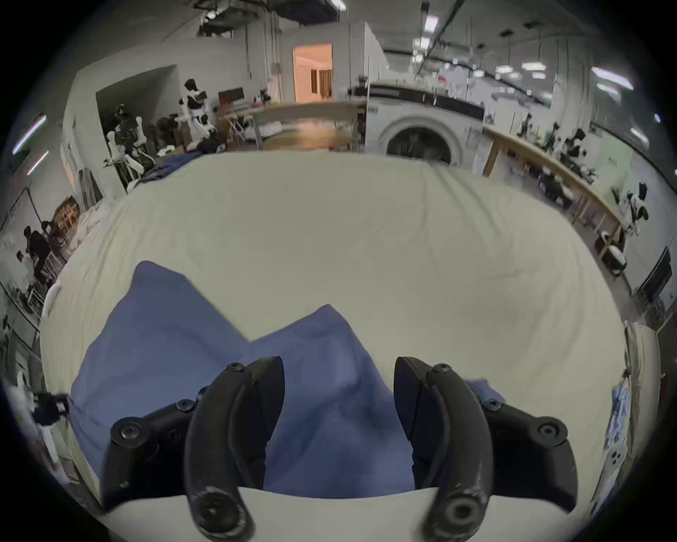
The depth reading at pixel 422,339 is 19.0 centimetres.
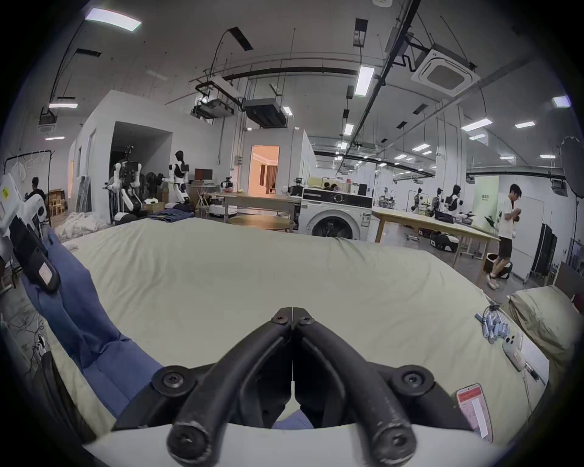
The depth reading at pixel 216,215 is 388.6 centimetres.
